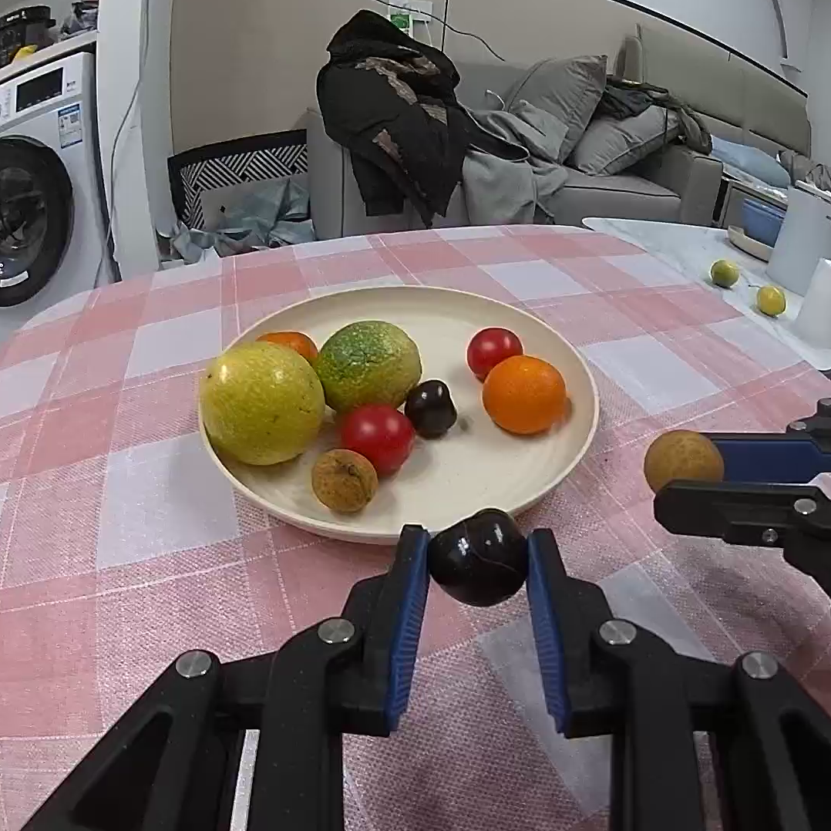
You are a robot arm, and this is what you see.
[INFO] farthest of the dark glossy plum at (479,557) and the white side table at (652,240): the white side table
[INFO] the brown longan at (344,480)_width: 3.2 cm
[INFO] the dark glossy plum at (479,557) breadth: 2.6 cm
[INFO] depth at the kettle at (810,240): 85.9 cm
